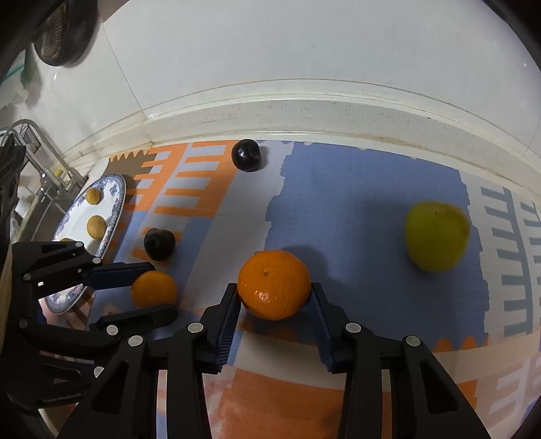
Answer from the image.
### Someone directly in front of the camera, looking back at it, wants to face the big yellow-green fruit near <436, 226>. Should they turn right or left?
left

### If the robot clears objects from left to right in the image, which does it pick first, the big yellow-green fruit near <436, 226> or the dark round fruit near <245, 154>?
the dark round fruit

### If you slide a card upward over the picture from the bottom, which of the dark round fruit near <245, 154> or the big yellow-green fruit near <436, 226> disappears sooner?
the big yellow-green fruit

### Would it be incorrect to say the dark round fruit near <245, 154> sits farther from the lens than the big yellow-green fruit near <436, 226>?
no

